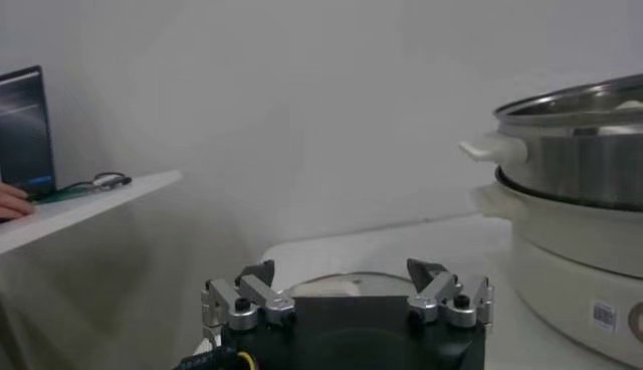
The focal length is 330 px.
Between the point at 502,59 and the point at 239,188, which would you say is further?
the point at 239,188

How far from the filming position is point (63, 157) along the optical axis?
0.740 m

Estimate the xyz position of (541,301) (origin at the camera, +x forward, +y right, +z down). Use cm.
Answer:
(33.3, 22.0, 11.5)

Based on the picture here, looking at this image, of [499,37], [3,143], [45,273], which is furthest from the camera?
[45,273]

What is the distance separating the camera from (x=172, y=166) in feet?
2.345

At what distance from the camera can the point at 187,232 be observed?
754mm

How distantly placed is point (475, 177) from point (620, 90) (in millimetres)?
266

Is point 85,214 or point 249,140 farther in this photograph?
point 249,140

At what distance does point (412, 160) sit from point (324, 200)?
0.646ft

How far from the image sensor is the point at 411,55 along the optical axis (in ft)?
1.974

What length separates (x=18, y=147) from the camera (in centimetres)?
65.1

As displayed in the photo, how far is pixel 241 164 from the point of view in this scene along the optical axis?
695 mm

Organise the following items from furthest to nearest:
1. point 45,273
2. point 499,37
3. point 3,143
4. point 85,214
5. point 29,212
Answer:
point 45,273 → point 3,143 → point 499,37 → point 29,212 → point 85,214

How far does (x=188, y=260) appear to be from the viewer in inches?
30.45

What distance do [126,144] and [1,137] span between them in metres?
0.224

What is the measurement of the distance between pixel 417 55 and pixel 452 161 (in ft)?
0.688

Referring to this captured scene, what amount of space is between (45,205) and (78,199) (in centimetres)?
5.5

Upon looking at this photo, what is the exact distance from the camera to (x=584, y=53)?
1.845 ft

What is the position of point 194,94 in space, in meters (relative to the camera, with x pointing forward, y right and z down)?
(0.669, -0.265, -0.191)

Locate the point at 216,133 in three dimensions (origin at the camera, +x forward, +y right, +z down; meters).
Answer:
(0.684, -0.224, -0.114)

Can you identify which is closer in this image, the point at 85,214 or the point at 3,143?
the point at 85,214

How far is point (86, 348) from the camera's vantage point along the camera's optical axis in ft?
2.913

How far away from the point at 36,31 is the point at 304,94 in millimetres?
571
